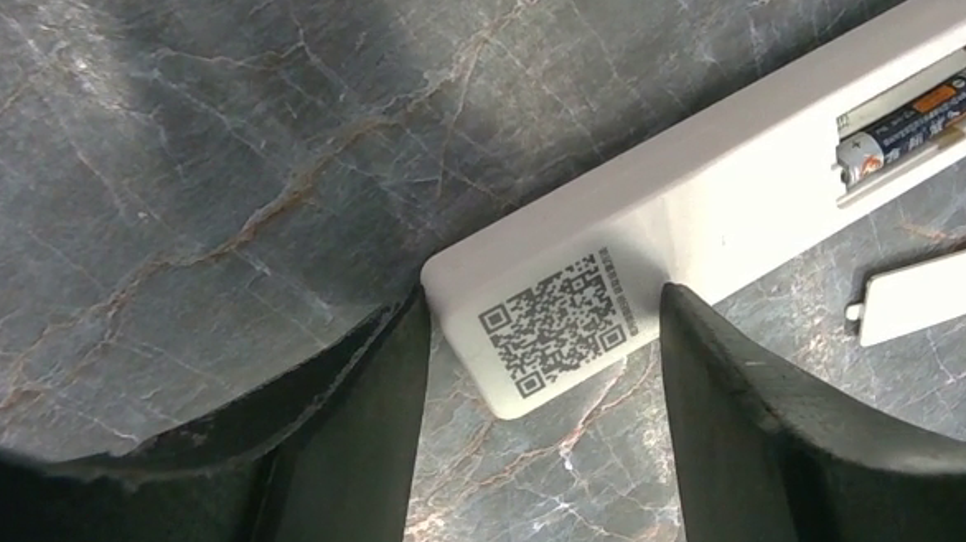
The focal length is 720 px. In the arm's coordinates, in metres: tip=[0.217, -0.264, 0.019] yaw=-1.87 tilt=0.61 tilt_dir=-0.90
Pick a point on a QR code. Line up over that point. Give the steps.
QR code: at (553, 327)
Going straight down, the gripper lands at: (542, 302)
Offset right in the image ≈ -0.001 m
Offset up in the image ≈ 0.000 m
Image right, in the arm's axes = (cos(yaw), sin(yaw)) = (cos(-1.87), sin(-1.87)) = (-0.295, -0.956)
Image up, in the arm's axes = (-sin(yaw), cos(yaw)) = (0.956, -0.295)
Move = offset right × image right + offset up × image up = -0.001 × (-0.295, -0.956) + 0.000 × (0.956, -0.295) = (0.000, 0.001) m
Goal = tip + move = (0.217, -0.264) + (0.000, 0.001) = (0.217, -0.263) m
Length of the move = √(0.000² + 0.001²) = 0.001 m
Lined up before the move (within 0.02 m)? 0.001 < 0.02, so yes
